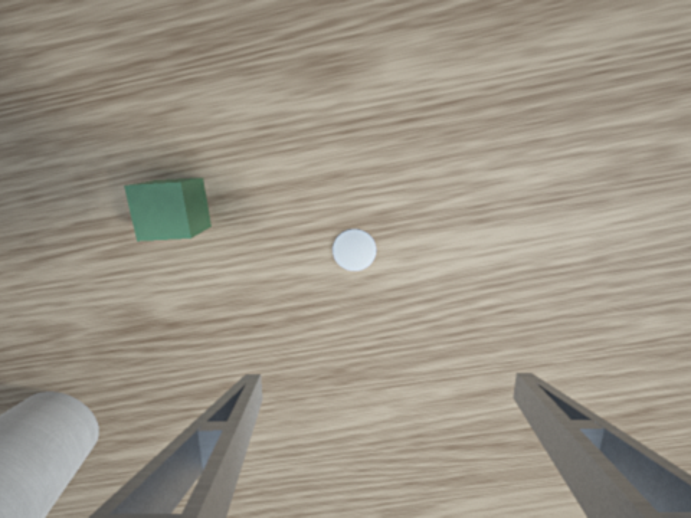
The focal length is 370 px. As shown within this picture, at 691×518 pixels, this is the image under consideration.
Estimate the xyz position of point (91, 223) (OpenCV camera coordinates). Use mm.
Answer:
(-140, -19, 202)

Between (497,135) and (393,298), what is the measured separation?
3.98 inches

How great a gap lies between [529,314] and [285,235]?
14.6 centimetres

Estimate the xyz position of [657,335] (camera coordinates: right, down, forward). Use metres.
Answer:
(0.182, 0.045, 0.216)

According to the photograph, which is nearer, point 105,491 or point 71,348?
point 71,348

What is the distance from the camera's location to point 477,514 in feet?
0.851

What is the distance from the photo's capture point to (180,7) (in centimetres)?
17.1

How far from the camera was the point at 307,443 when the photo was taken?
24.4cm

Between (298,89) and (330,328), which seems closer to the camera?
(298,89)

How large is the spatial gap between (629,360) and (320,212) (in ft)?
0.669

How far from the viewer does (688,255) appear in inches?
7.91

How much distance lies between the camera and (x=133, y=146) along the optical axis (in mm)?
190

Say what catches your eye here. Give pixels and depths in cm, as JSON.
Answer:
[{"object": "coin", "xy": [354, 249], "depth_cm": 20.2}, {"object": "cube", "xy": [169, 209], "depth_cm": 17.2}, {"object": "cup", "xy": [2, 465], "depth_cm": 18.2}]

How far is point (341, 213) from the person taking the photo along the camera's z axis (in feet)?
0.649

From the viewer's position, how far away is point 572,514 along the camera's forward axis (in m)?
0.257

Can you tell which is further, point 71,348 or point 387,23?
point 71,348

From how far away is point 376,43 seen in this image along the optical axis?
17.4 cm

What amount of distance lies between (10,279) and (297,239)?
0.169 metres
